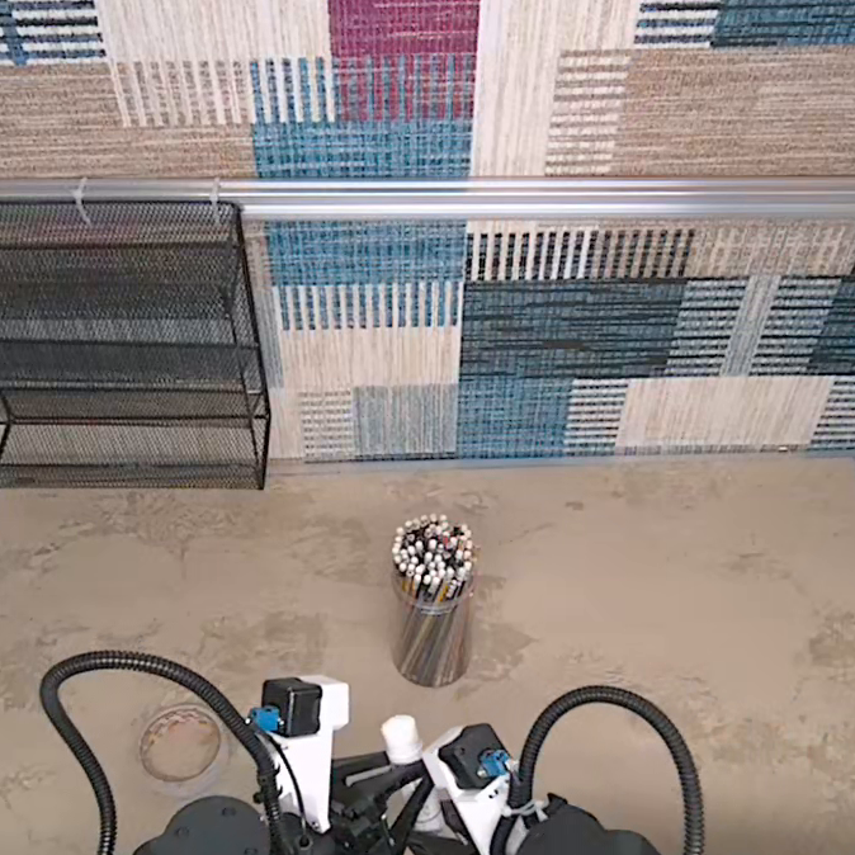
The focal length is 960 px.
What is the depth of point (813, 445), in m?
1.263
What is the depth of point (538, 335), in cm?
112.1
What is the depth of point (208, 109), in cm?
90.2
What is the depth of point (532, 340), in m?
1.128
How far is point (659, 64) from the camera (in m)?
0.879
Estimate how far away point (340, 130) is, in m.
0.919
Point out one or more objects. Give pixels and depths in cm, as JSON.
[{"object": "metal cup of pencils", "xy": [433, 556], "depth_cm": 89.0}, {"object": "black wire shelf rack", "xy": [64, 345], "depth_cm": 111.5}]
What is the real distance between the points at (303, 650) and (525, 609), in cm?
25.7
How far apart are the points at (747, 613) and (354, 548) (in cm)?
45.6
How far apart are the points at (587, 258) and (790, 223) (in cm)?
21.2
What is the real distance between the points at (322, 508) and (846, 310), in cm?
65.2
